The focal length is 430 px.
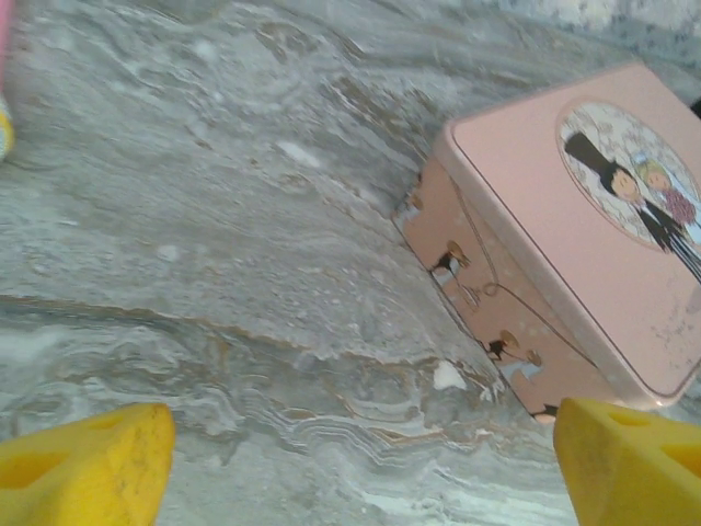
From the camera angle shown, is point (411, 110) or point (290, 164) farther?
point (411, 110)

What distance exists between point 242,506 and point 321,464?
4.2 cm

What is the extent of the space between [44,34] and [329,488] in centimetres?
33.3

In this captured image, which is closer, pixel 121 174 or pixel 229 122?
pixel 121 174

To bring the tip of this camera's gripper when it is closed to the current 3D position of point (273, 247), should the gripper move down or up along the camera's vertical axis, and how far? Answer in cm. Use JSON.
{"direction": "up", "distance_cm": 4.5}

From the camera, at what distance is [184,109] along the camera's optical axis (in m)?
0.289

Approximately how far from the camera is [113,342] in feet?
0.698

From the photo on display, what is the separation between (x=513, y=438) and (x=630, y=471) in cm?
20.8

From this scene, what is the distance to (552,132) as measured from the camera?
0.862ft

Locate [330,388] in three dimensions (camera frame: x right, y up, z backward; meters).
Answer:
(-0.014, -0.069, -0.237)

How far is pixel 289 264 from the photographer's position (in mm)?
263

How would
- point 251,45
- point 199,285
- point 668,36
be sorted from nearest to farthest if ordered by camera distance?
point 199,285, point 251,45, point 668,36

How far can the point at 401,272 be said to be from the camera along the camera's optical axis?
286mm

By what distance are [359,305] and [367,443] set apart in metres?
0.079

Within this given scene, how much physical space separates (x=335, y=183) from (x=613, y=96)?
21.0cm

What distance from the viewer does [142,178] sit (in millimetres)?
257

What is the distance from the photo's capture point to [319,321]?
252mm

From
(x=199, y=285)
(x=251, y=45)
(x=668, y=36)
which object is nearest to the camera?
(x=199, y=285)

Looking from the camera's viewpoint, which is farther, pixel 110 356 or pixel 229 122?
pixel 229 122

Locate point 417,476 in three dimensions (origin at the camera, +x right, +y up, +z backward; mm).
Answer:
(33, -114, -230)

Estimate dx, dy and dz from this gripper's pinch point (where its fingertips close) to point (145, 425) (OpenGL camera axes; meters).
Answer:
(-0.042, 0.003, 0.010)

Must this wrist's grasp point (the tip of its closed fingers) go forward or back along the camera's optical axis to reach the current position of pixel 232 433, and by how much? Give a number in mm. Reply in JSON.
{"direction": "forward", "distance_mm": 119}

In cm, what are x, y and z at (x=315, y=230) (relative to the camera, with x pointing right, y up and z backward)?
(-2.6, 2.1, -27.9)

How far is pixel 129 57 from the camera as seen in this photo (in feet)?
0.966

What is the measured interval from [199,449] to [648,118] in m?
0.363

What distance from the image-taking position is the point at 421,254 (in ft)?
0.953

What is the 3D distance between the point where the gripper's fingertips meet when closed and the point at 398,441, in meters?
0.157
